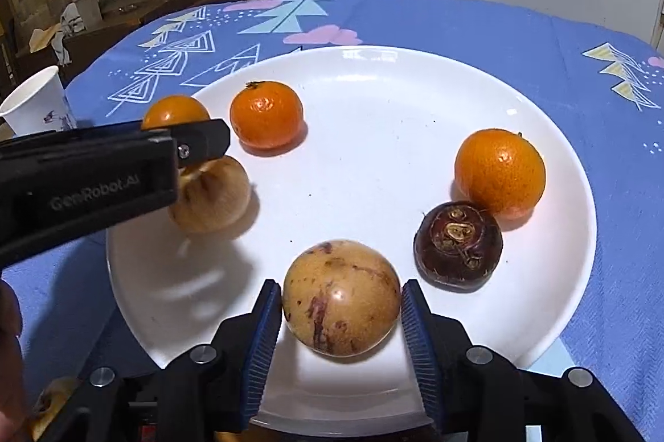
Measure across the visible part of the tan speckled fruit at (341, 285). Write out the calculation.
Physical size ≈ 4.4 cm
Edges: (341, 239), (341, 358)
Size in the image = 358 - 239 = 119 px
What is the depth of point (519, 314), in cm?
12.6
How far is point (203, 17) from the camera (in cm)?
45.6
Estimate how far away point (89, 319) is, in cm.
15.5
